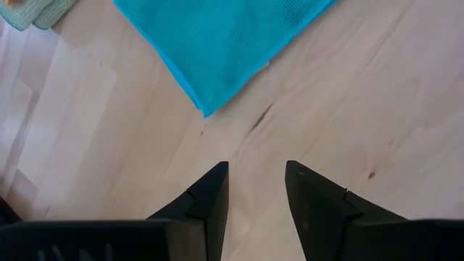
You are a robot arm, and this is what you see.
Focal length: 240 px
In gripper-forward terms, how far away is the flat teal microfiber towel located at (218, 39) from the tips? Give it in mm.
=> 98
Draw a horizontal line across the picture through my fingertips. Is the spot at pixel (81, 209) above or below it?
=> below
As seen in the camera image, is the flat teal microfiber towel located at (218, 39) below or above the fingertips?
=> above
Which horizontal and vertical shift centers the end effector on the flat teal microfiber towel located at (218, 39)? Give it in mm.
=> 22 to the left, 62 up
